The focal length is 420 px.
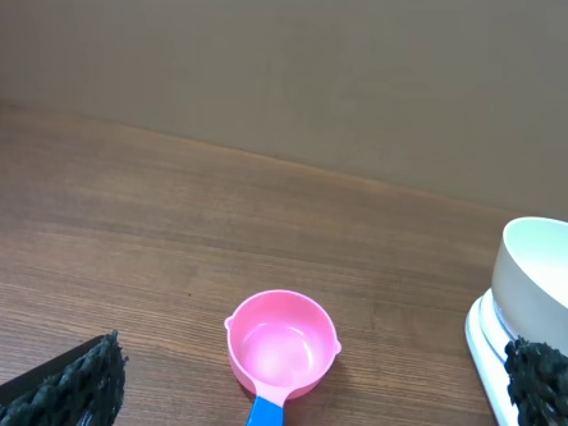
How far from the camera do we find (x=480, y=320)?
0.34m

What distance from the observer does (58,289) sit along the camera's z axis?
1.080ft

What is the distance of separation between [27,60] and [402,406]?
2.084 ft

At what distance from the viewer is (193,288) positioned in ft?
1.16

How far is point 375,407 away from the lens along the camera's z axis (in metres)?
0.28

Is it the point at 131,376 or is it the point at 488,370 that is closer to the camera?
the point at 131,376

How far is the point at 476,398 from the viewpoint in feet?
0.99

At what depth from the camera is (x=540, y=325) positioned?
0.868 feet

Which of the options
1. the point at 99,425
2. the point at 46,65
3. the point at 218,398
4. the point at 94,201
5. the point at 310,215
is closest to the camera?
the point at 99,425

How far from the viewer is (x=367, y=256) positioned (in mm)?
441

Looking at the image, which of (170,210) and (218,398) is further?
(170,210)

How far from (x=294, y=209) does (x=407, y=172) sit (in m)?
0.22

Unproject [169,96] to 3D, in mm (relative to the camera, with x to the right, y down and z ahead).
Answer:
(-159, -164, 602)

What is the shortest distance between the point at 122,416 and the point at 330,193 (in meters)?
0.37

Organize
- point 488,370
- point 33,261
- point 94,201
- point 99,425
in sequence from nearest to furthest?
point 99,425 → point 488,370 → point 33,261 → point 94,201

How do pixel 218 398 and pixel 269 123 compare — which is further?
pixel 269 123

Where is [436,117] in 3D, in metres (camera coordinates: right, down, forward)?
(0.219, -0.137, 0.573)

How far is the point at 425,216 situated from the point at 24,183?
464 mm

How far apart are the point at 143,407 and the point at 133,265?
13.7 cm

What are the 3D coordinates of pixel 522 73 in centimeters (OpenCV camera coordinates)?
(32.4, -19.0, 53.1)

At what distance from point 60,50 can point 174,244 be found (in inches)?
14.52

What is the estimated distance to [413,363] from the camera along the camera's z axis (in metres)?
0.32

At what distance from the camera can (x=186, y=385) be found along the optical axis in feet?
0.90
